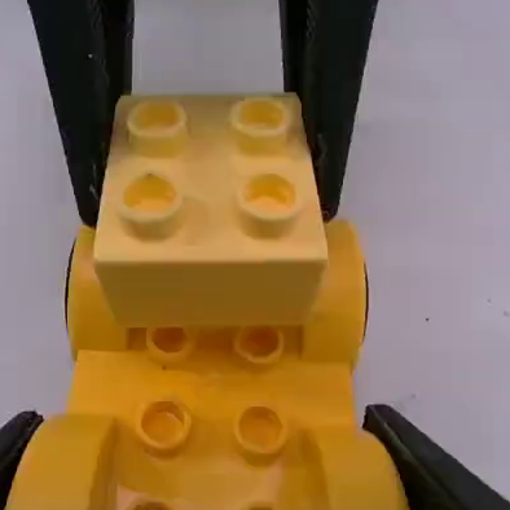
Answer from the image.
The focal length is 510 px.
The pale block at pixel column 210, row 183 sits 4.9cm from the gripper's fingertips.
